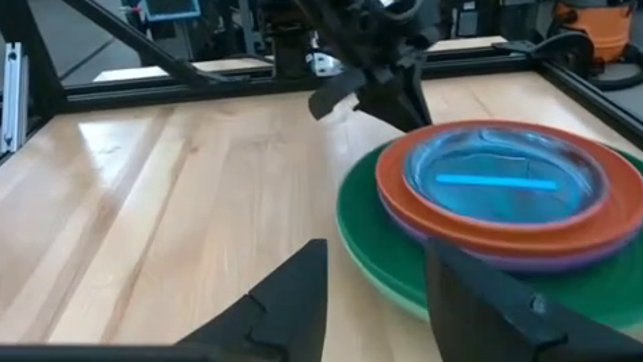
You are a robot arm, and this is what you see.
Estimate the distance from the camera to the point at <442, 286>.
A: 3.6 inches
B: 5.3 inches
A
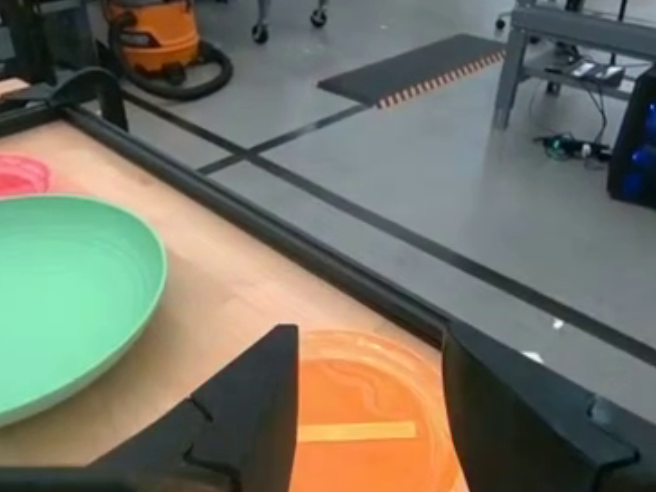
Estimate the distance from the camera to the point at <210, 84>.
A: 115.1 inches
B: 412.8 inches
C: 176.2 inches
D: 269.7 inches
A
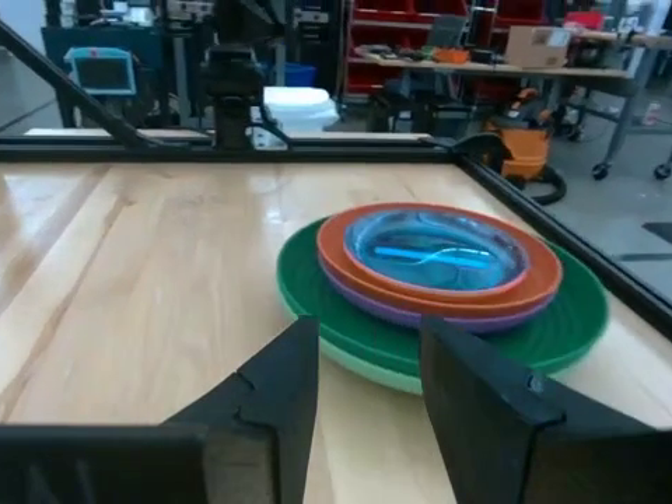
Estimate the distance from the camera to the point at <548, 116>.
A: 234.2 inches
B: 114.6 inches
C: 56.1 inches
B
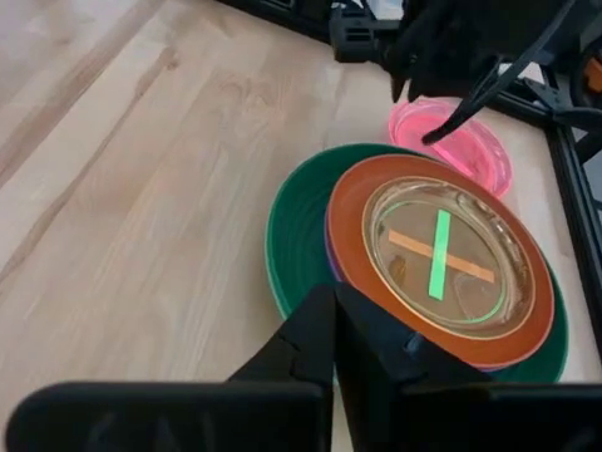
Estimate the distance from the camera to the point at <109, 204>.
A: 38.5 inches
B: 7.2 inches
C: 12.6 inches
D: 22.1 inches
C
